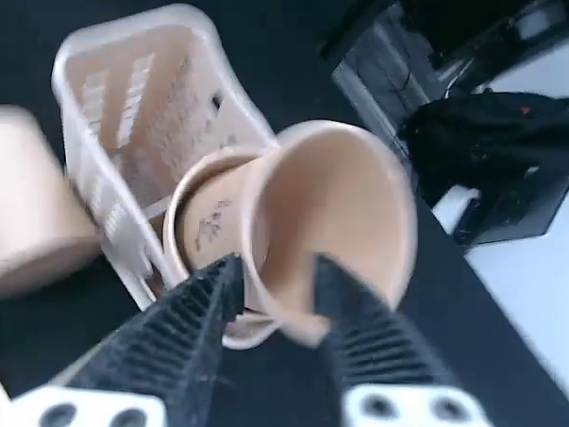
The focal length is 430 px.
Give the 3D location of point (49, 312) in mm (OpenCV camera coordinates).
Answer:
(-161, 67, 293)

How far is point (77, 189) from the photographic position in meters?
0.268

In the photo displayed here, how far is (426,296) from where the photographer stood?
421 mm

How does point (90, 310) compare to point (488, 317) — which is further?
point (488, 317)

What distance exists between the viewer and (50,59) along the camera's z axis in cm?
32.4

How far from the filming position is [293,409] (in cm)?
35.2

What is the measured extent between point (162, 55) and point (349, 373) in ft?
0.700

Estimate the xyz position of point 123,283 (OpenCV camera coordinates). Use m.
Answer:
(-0.119, 0.052, 0.316)

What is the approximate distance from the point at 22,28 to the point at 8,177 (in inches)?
5.82

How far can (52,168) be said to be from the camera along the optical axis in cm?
26.4

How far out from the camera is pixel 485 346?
1.431 feet

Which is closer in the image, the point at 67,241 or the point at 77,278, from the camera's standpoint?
the point at 67,241

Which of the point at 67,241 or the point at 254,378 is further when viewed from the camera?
the point at 254,378

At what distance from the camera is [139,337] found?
0.093m

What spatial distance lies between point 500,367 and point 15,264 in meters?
0.435

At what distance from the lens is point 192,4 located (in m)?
0.382

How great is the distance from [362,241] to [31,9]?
318 millimetres
